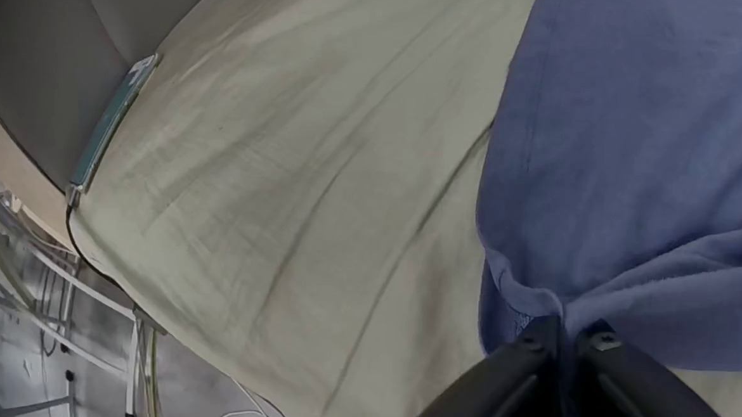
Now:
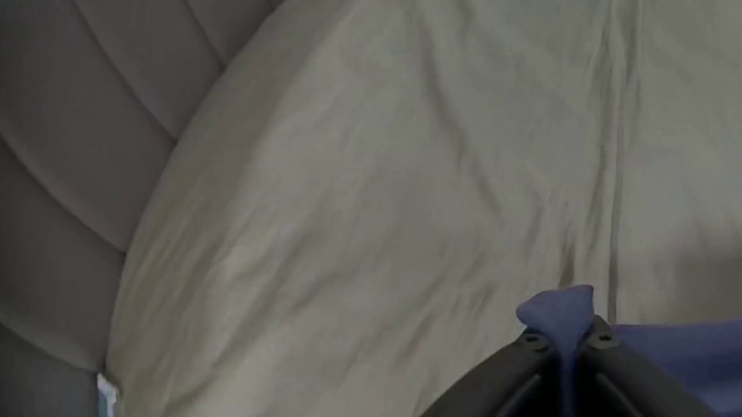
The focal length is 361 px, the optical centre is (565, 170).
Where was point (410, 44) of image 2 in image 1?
out of view
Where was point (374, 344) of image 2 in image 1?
out of view
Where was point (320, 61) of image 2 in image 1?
out of view
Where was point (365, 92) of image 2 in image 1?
out of view
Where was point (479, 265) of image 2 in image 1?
out of view
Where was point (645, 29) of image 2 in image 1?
out of view
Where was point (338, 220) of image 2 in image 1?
out of view
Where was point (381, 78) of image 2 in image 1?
out of view
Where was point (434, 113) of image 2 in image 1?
out of view
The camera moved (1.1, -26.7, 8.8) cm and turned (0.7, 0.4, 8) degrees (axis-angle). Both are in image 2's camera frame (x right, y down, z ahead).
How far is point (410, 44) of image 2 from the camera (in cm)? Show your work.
Same point in image 1: out of view, so can't triangulate
Depth by eye: about 34.7 cm
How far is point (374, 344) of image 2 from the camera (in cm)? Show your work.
Same point in image 1: out of view, so can't triangulate
Depth by eye: about 18.7 cm
